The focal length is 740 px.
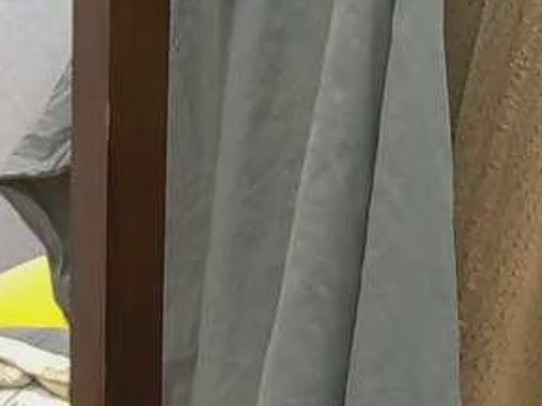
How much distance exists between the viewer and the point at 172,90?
474 mm

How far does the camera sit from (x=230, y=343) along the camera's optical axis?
42.1cm

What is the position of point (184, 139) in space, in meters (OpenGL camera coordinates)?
(-0.051, 0.038, -0.467)

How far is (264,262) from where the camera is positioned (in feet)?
1.36

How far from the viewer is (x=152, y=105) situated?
44.1 cm

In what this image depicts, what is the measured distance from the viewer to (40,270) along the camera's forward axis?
2066 mm

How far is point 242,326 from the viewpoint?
0.42 meters

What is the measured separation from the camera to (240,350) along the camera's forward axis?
41.9 centimetres

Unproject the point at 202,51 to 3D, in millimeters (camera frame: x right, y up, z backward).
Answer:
(-38, 89, -456)

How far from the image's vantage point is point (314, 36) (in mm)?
400

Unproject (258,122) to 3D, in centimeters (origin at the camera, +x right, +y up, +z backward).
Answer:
(-0.5, 4.4, -42.1)

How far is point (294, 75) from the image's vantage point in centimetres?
40.9
